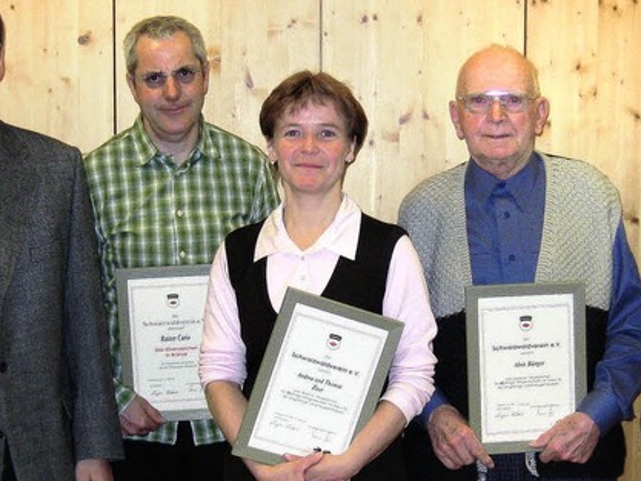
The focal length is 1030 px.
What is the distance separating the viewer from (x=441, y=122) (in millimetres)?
4145

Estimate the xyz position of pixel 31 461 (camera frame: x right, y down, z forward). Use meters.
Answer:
(-0.71, 0.55, 2.59)

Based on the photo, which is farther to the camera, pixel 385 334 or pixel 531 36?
pixel 531 36

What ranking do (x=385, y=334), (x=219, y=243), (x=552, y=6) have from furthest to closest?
(x=552, y=6) > (x=219, y=243) > (x=385, y=334)

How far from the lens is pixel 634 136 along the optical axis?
4.20 meters

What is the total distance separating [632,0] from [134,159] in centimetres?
219

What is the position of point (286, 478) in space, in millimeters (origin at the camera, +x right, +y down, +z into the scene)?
(-80, 568, 2469)

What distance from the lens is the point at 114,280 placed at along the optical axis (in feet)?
10.4

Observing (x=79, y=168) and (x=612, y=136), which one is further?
(x=612, y=136)

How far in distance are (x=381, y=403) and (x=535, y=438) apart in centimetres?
50

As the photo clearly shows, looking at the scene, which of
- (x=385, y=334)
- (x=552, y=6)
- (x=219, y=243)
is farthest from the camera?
(x=552, y=6)

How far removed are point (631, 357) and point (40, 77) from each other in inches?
99.3

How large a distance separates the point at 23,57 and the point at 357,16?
4.33ft

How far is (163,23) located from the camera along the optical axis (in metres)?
3.25

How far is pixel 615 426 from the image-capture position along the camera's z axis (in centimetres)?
288

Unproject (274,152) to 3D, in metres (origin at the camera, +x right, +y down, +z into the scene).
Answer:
(-0.12, -0.23, 2.70)

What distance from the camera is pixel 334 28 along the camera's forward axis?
410 centimetres

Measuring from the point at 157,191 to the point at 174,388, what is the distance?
1.97ft

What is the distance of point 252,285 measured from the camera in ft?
8.62

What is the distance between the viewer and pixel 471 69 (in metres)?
2.95

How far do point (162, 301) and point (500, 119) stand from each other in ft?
3.69

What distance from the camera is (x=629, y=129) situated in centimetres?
420

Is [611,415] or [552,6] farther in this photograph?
[552,6]
